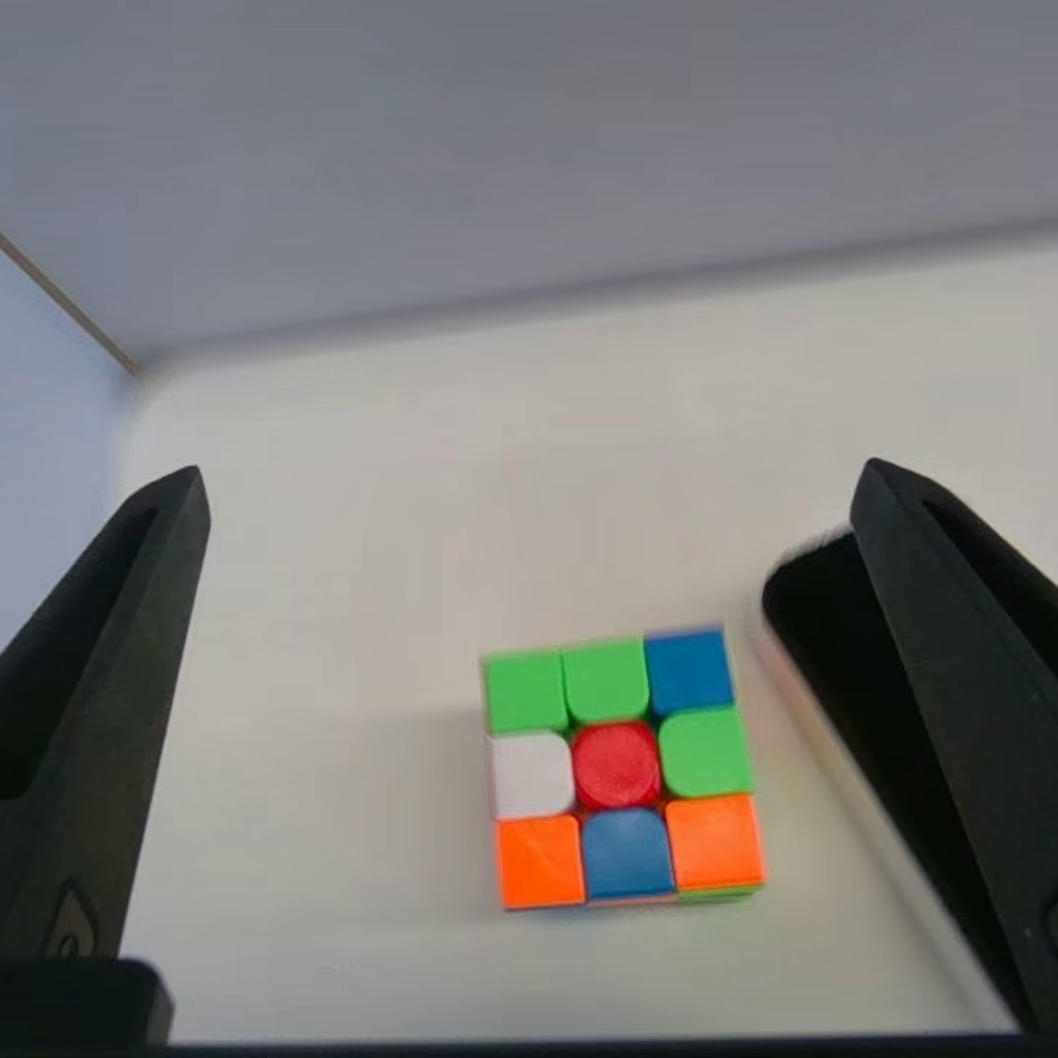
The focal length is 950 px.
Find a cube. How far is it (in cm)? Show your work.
Location: (622, 767)
Endpoints: (607, 640), (635, 901)
Size in the image = sqrt((635 - 607)^2 + (901 - 640)^2) = 262 px
True size: about 5.7 cm
Distance = focal length * true size / size in the image = 950 * 5.7 / 262 = 20.7 cm
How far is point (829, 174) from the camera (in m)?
0.278
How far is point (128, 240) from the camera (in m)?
0.292
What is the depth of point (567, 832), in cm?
20.9
